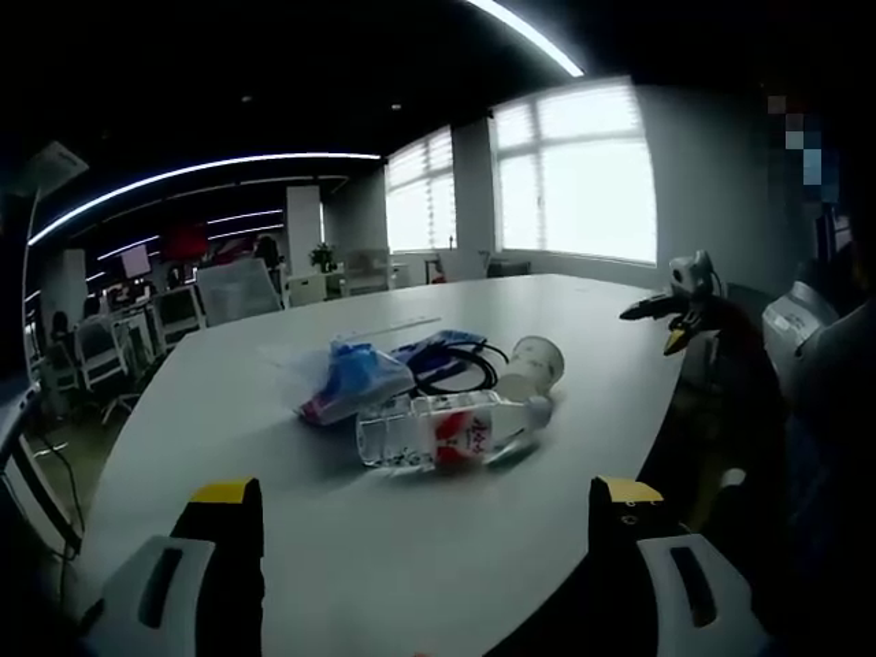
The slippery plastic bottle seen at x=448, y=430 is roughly 6.0 cm across.
